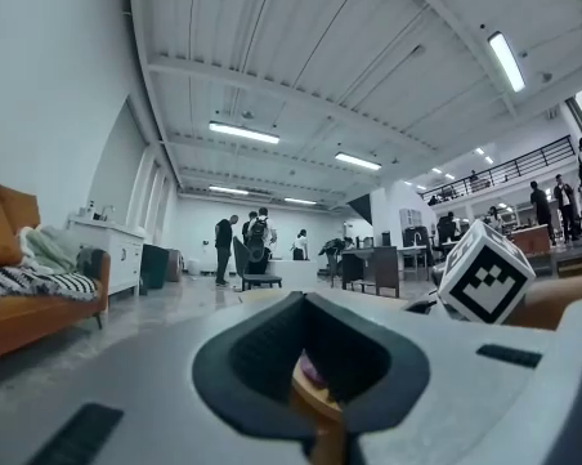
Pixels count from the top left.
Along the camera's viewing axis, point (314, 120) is 2965mm out.
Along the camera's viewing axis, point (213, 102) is 2536mm out.
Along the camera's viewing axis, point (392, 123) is 2859mm out.
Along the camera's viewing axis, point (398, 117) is 2694mm out.
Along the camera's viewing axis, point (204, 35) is 1414mm out.
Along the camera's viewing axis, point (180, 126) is 3121mm out.
